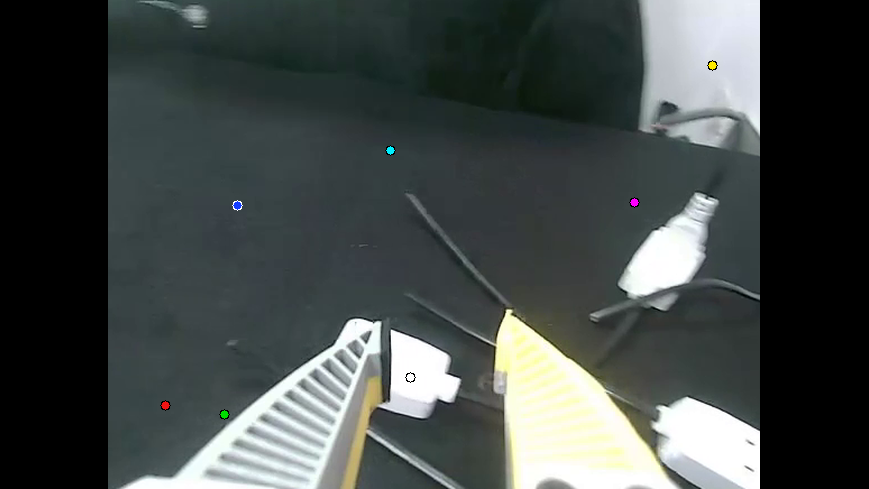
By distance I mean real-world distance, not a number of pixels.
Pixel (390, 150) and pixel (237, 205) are 11.6 centimeters apart.
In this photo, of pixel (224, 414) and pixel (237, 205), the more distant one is pixel (237, 205).
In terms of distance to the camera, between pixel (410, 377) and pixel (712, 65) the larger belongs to pixel (712, 65).
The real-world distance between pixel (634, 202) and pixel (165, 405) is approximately 31.5 centimeters.
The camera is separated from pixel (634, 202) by 36.8 centimeters.
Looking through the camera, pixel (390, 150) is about 36.9 centimeters away.
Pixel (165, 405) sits 21.5 centimeters from the camera.
